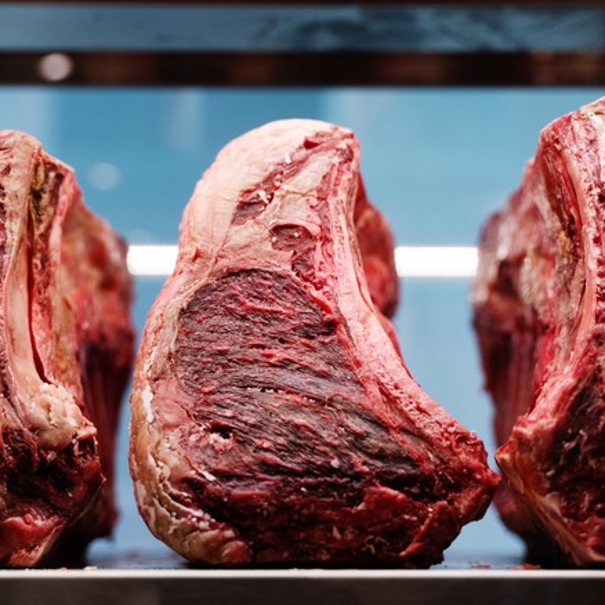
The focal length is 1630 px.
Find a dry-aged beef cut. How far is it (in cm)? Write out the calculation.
Location: (292, 377)
Endpoints: (250, 133), (325, 564)
Apparent size = sqrt((325 - 250)**2 + (564 - 133)**2) = 437 px
Physical size ~ 27.0 cm
Depth = focal length * physical size / apparent size = 1630 * 27.0 / 437 = 100.7 cm
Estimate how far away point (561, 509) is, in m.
0.983
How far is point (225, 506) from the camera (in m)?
0.974
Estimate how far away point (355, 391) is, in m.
1.003
